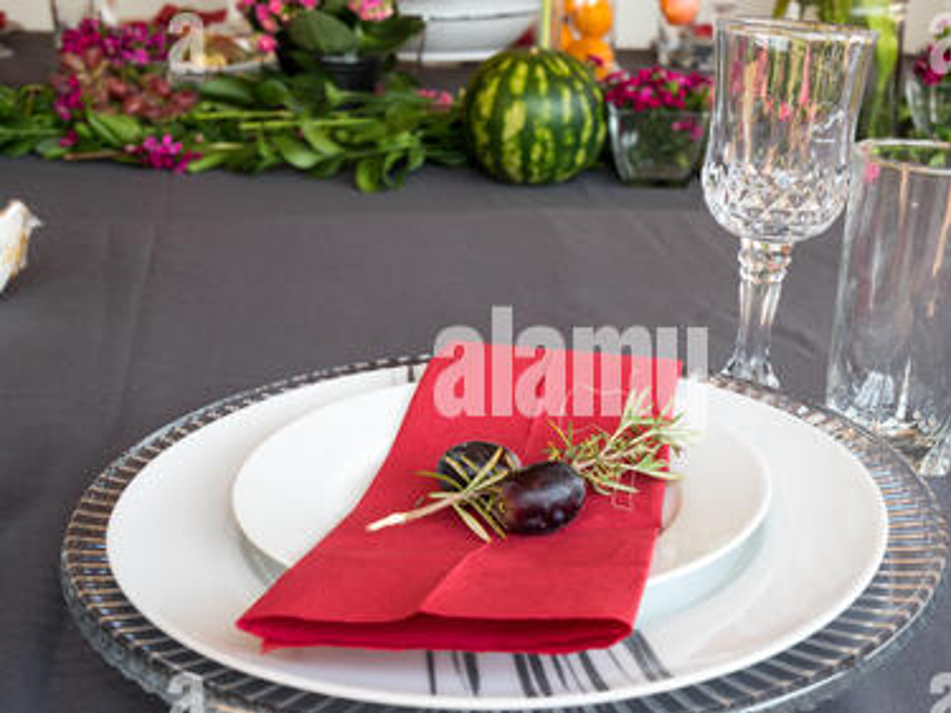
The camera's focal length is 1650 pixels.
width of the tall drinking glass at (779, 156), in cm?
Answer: 6.9 centimetres
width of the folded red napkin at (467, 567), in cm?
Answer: 10.3 centimetres
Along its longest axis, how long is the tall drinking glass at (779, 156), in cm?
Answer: 18.0 centimetres
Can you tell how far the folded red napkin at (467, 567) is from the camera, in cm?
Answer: 58.8 centimetres
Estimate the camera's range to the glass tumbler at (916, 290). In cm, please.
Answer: 76.5 centimetres
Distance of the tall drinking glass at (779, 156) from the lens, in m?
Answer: 0.829 metres
